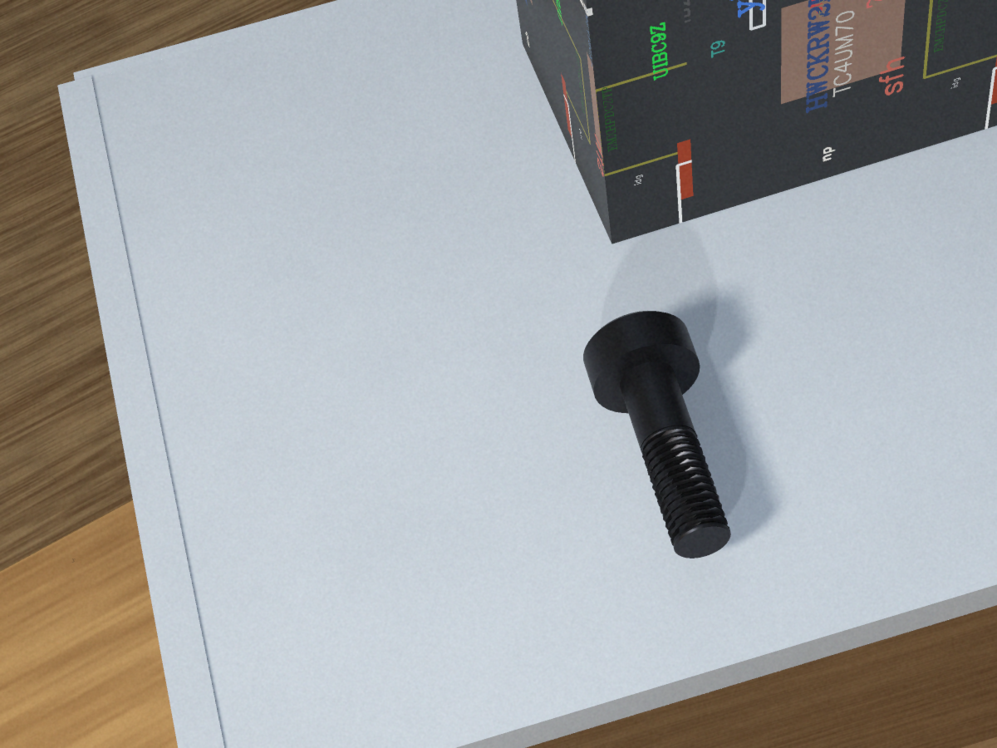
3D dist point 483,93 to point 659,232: 6 centimeters
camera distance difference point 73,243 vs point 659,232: 167 centimeters
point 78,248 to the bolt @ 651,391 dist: 179 centimeters
